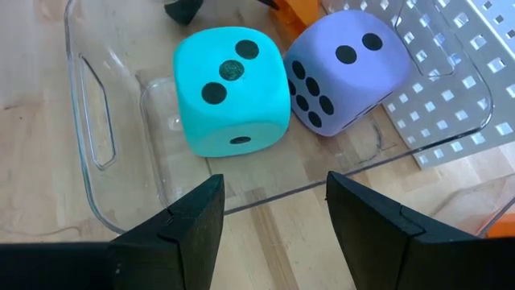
1. If someone named the wrong side of the teal die at (231, 80) for the purple die at (348, 63) from the camera's view, which side would the error say: left or right?
A. right B. left
B
2. Turned a quarter turn clockwise, would the purple die at (348, 63) sit above the teal die at (231, 80) in the picture?
A. yes B. no
B
